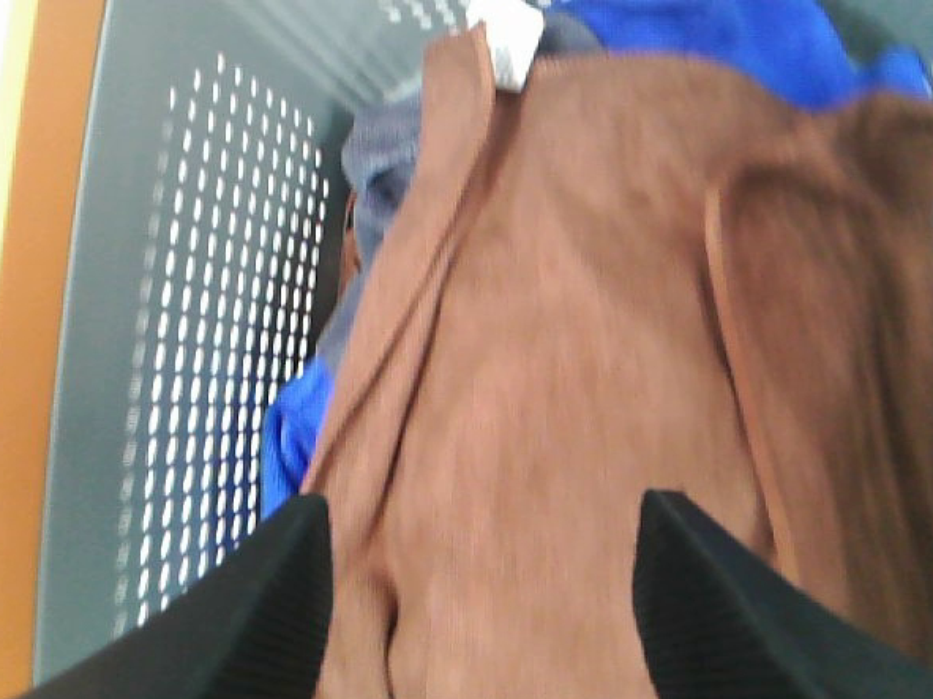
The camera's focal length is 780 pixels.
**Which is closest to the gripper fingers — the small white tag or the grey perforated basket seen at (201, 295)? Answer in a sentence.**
Weighing the small white tag against the grey perforated basket seen at (201, 295), the one closer to the hand is the grey perforated basket.

